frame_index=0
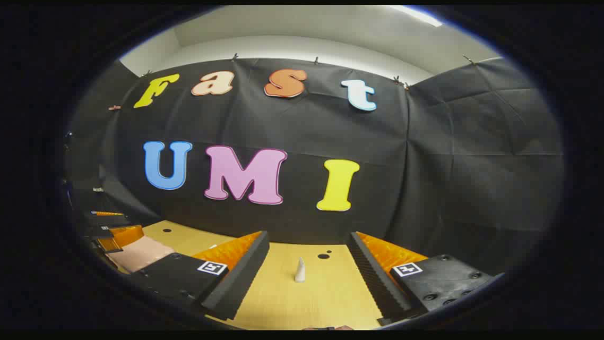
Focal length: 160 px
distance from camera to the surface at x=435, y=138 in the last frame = 60.6cm
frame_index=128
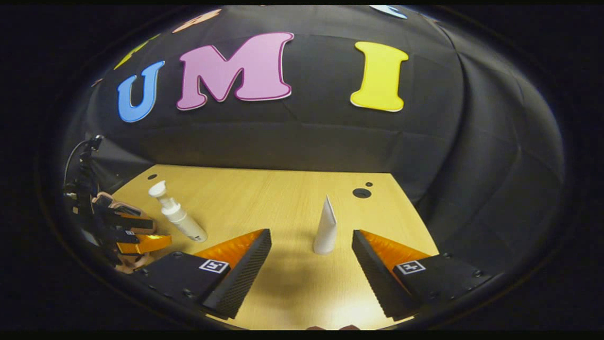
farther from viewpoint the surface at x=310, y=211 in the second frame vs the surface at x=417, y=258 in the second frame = The surface at x=310, y=211 in the second frame
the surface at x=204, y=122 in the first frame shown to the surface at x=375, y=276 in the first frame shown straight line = 87.6cm
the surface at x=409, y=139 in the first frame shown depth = 76.1cm
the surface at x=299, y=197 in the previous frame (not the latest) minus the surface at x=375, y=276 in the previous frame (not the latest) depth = 66.3cm
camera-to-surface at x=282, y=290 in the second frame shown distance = 17.8cm
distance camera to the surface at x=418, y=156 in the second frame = 49.4cm
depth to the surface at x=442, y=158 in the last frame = 47.6cm
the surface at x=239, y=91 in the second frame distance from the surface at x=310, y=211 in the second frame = 43.4cm
